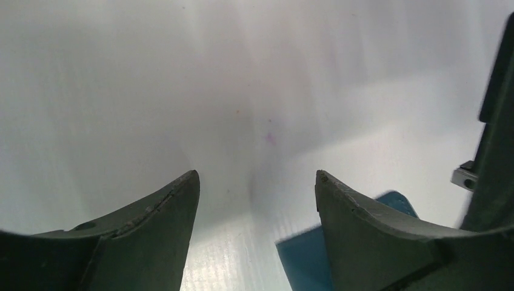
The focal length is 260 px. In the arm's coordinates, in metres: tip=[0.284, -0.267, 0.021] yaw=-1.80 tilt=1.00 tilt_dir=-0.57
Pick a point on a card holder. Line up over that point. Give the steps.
Card holder: at (303, 257)
Going straight down, the gripper lands at: (243, 175)
Gap right in the image ≈ 0.011 m
Gap up in the image ≈ -0.038 m
Image right, in the arm's axes = (cos(yaw), sin(yaw)) = (cos(-1.80), sin(-1.80)) = (-0.227, -0.974)
Image up, in the arm's axes = (-sin(yaw), cos(yaw)) = (0.974, -0.227)
Move = gap right × image right + gap up × image up = 0.011 × (-0.227, -0.974) + (-0.038) × (0.974, -0.227) = (-0.040, -0.002) m
New position = tip + move = (0.284, -0.267) + (-0.040, -0.002) = (0.244, -0.269) m
Distance to move = √((-0.040)² + (-0.002)²) = 0.040 m
Lined up before moving (within 0.02 m)? 0.040 ≥ 0.02, so no
